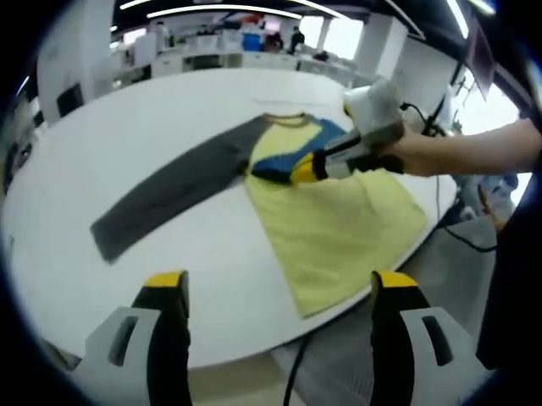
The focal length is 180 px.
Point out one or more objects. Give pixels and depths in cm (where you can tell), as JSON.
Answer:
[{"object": "white round table", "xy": [126, 126]}, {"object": "blue sleeve", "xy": [284, 161], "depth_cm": 32.4}]

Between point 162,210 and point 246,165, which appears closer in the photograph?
point 162,210

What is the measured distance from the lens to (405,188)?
0.375 meters

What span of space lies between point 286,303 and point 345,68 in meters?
3.026

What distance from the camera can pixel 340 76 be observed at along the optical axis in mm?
2125

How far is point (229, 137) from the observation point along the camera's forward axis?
14.21 inches

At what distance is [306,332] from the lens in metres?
0.166

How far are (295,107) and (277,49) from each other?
2218mm

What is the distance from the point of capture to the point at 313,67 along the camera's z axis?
6.612 ft

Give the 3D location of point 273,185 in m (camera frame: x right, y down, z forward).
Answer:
(-0.009, -0.020, 0.295)

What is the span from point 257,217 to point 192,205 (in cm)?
9.9

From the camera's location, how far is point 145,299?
58 mm

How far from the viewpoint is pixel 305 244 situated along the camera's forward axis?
23.6 cm

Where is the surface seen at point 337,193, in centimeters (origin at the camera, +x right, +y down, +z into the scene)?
(10.6, -0.8, 31.3)

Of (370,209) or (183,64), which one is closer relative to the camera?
(370,209)

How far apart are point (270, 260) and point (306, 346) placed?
122 mm

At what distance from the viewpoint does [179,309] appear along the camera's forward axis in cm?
6.6

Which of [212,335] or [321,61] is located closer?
[212,335]
